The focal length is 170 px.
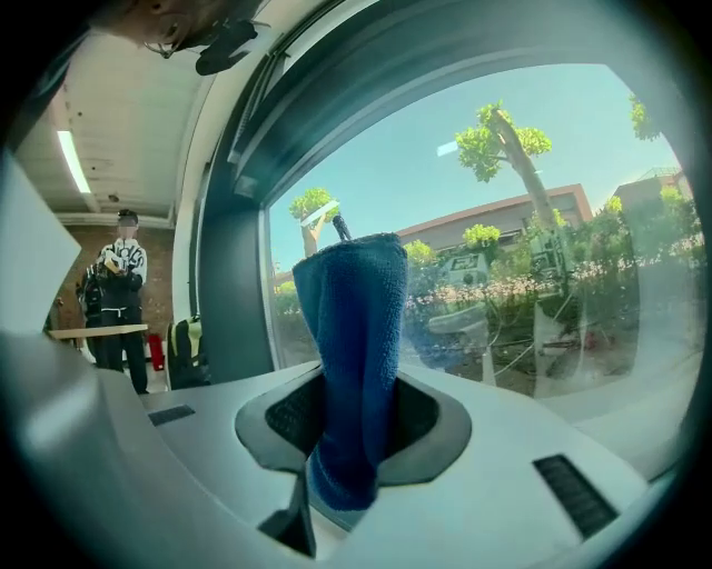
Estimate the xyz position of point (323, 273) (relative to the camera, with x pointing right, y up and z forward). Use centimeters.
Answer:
(-1.8, 0.3, 8.6)

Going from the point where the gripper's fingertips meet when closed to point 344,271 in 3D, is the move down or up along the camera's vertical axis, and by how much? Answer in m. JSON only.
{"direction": "up", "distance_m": 0.057}

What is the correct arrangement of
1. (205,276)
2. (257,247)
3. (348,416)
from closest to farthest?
(348,416) < (205,276) < (257,247)

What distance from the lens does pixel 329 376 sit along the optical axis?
7.8 centimetres

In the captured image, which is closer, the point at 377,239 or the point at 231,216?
the point at 377,239

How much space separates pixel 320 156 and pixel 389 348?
29.5 cm

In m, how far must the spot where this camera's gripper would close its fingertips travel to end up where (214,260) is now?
0.31

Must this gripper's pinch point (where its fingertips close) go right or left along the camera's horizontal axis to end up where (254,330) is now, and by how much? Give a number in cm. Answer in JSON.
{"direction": "left", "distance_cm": 19.7}

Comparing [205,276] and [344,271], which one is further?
[205,276]

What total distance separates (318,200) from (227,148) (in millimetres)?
296

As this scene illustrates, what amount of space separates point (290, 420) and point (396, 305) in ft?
0.24

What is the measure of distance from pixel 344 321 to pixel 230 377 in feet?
1.07

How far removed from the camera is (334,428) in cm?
7.5

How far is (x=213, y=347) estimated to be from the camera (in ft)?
0.77

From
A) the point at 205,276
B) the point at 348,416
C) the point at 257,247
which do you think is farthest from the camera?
the point at 257,247

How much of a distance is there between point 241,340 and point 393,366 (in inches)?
12.62

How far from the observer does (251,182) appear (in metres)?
0.28

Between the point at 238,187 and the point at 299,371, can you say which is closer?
the point at 299,371

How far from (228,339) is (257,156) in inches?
13.05

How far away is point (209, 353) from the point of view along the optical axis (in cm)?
22.6

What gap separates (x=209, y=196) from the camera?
0.821 ft

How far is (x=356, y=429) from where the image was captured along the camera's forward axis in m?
0.07

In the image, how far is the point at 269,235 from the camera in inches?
13.58

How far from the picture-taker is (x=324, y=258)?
8.6 cm

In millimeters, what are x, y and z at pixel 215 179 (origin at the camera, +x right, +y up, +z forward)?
(-297, 212, 257)

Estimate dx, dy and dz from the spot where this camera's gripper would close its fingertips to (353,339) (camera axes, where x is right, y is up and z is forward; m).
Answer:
(0.005, 0.025, -0.029)

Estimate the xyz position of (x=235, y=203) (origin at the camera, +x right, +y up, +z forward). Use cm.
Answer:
(-25.8, 16.2, 29.3)
